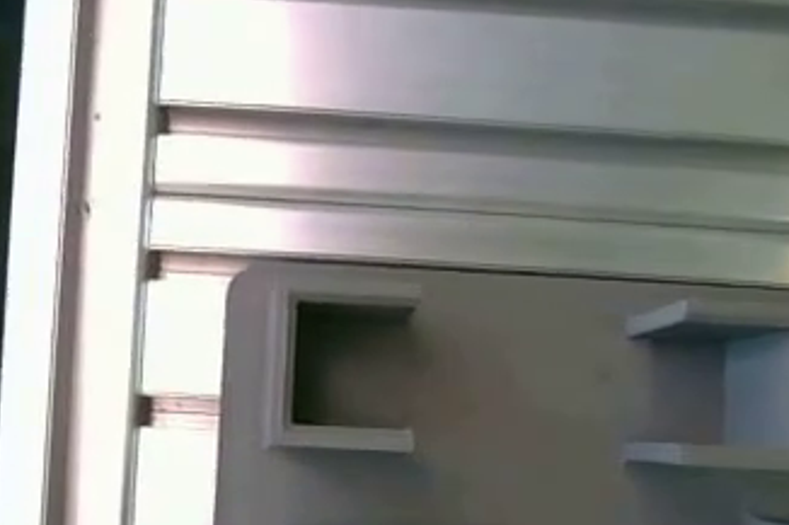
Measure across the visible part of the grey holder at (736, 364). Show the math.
Physical size ≈ 3.8 cm
Edge pixels: (721, 468), (726, 304)
Size in pixels = √((726 - 721)² + (468 - 304)²) = 164 px
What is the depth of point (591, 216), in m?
0.265
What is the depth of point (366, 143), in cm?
26.4
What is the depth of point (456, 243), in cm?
26.3
